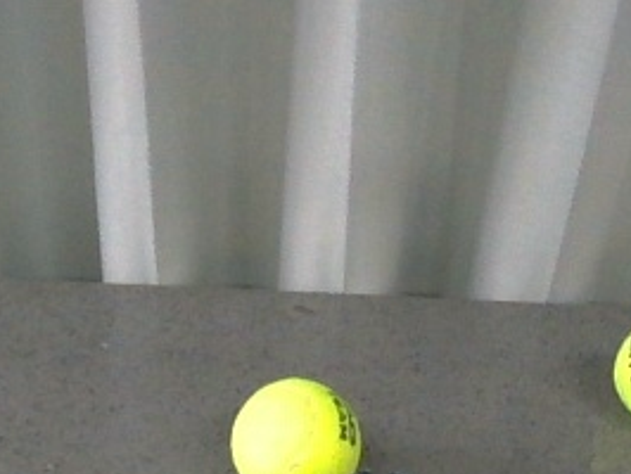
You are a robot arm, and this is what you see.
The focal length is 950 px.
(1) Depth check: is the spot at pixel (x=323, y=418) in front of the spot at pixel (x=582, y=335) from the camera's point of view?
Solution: Yes
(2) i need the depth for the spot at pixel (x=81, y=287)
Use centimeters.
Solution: Around 68.4cm
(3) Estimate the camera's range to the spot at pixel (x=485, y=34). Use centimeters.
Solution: Around 64.3cm
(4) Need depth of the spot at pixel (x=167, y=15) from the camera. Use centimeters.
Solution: Around 60.8cm
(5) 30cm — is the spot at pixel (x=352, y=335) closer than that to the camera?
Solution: No
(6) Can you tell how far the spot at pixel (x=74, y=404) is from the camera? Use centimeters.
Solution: Around 56.2cm
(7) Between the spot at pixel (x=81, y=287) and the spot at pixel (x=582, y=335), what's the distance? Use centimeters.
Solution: Around 36.3cm
